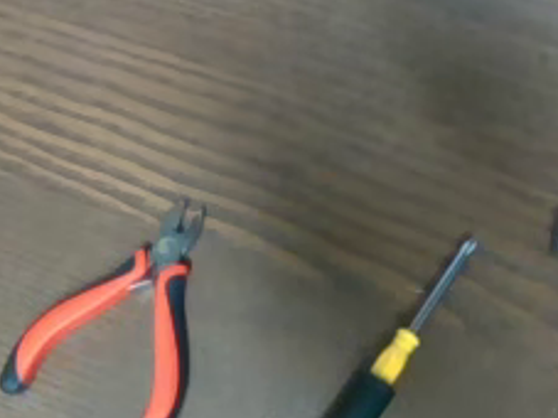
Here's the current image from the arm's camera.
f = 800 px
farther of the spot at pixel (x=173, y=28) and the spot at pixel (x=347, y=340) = spot at pixel (x=173, y=28)
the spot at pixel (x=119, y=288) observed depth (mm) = 334
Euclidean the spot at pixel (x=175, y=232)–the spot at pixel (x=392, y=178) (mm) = 98
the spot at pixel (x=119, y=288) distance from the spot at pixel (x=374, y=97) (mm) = 144
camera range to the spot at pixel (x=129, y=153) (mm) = 365
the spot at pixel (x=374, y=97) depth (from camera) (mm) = 373
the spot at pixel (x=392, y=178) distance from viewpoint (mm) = 359
